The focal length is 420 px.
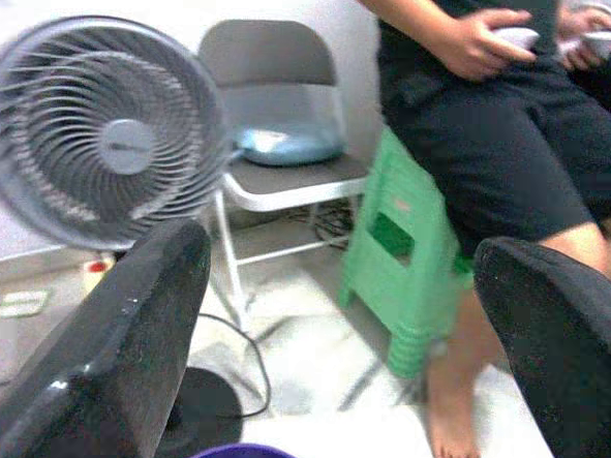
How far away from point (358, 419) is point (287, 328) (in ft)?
1.021

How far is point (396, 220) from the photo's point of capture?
0.935 metres

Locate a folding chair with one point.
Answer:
(279, 119)

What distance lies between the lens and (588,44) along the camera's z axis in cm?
76.6

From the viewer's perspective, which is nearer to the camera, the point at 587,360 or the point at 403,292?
the point at 587,360

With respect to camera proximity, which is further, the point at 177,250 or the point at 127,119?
the point at 127,119

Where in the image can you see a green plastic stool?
(407,258)

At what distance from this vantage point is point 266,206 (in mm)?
932

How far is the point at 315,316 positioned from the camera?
3.921 ft

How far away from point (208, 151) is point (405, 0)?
0.407m

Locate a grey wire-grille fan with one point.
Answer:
(103, 147)

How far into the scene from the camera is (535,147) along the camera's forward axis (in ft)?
2.075

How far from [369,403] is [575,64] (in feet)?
2.763

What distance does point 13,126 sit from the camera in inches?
16.74

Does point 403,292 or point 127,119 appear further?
point 403,292

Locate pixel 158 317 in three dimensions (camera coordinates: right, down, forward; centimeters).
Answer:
(-2.4, 1.5, 7.1)

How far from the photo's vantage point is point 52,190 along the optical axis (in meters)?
0.464

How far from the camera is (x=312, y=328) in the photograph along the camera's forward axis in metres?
1.159

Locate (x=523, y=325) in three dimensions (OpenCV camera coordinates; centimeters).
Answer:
(4.3, 1.9, 8.2)

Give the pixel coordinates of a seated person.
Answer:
(500, 130)

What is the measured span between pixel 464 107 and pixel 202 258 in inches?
26.36
